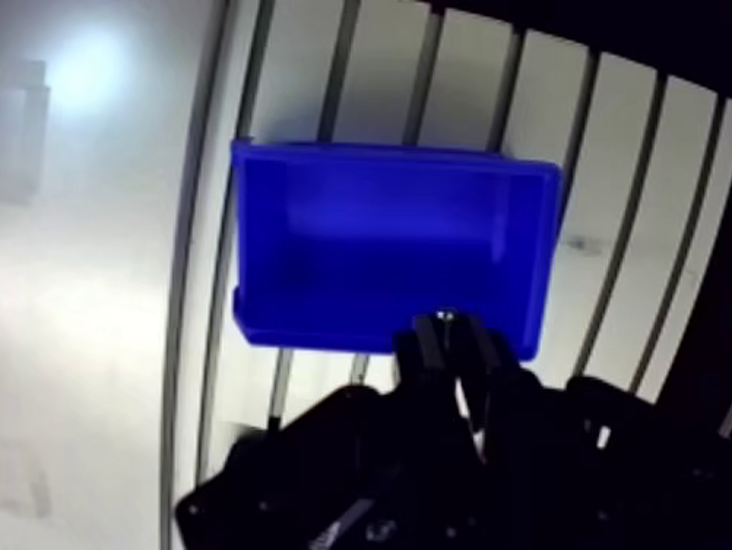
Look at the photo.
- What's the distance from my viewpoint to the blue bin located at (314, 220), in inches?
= 13.3
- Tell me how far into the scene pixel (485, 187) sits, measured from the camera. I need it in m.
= 0.329
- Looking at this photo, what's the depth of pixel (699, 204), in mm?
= 333
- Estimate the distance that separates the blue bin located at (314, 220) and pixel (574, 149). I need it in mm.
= 168
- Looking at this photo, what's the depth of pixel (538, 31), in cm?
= 30.4
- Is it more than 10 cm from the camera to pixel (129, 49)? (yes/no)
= yes
